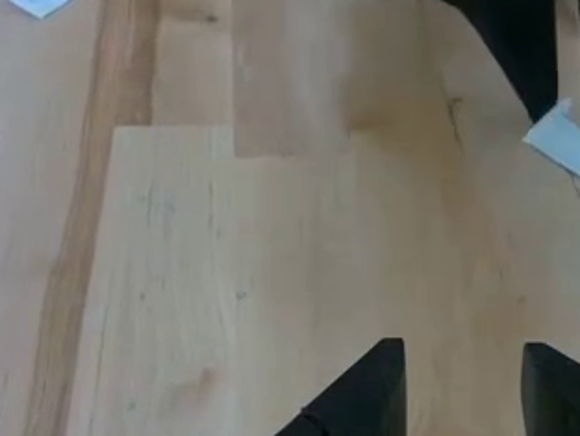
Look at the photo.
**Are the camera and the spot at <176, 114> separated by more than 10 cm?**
yep

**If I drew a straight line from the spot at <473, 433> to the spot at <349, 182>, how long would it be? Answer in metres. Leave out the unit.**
0.102

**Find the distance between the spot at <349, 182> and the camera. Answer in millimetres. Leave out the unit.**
222

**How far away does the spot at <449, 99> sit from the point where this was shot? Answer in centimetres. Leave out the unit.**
25.5

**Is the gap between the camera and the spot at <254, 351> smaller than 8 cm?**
nope

